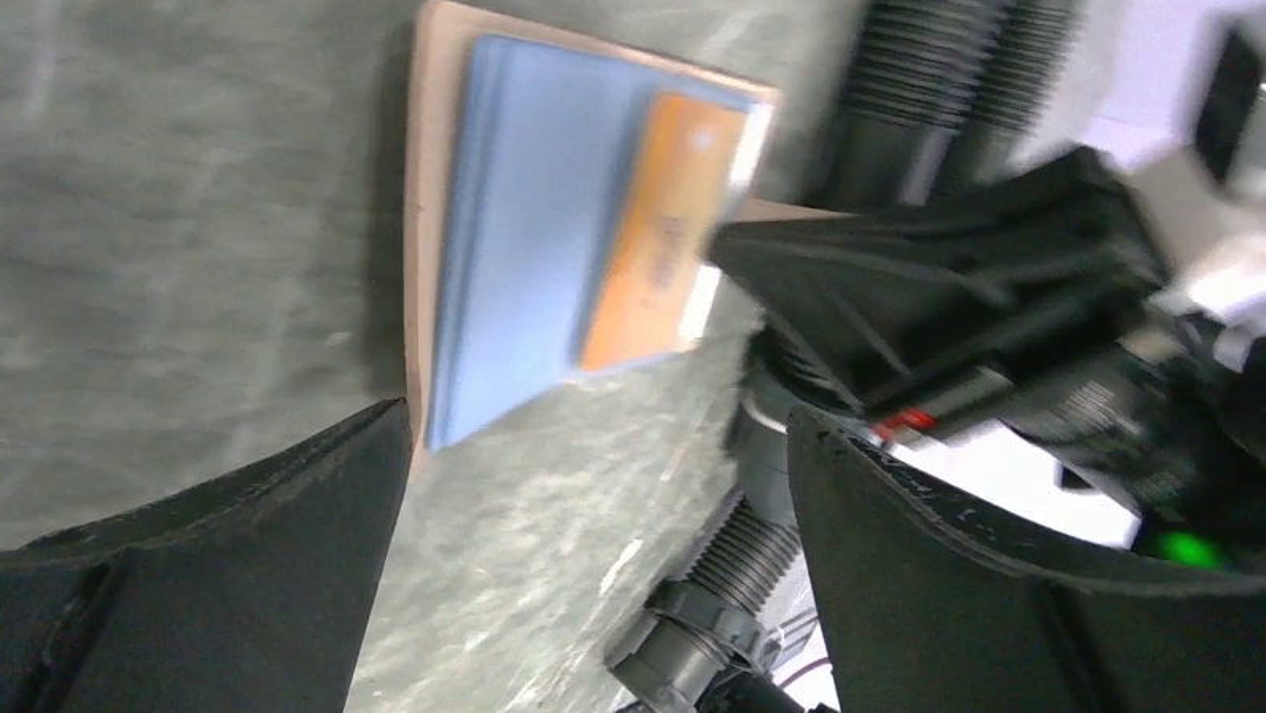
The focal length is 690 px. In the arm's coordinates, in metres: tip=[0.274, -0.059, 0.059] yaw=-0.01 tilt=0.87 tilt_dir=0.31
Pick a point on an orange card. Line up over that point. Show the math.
Orange card: pixel (679, 191)
Spot straight below the gripper: (481, 340)
Gap right in the image ≈ 0.086 m
Gap up in the image ≈ 0.008 m
Image right, in the arm's axes = (cos(yaw), sin(yaw)) = (cos(-0.01), sin(-0.01)) = (1.000, -0.010)
Image up, in the arm's axes = (-sin(yaw), cos(yaw)) = (0.010, 1.000)
Move = gap right * image right + gap up * image up = 0.086 * (1.000, -0.010) + 0.008 * (0.010, 1.000) = (0.086, 0.007) m
Target = tip + move = (0.274, -0.059) + (0.086, 0.007) = (0.360, -0.052) m
Distance to move = sqrt(0.086^2 + 0.007^2) = 0.086 m
Lined up already (within 0.02 m)? 0.086 >= 0.02, so no
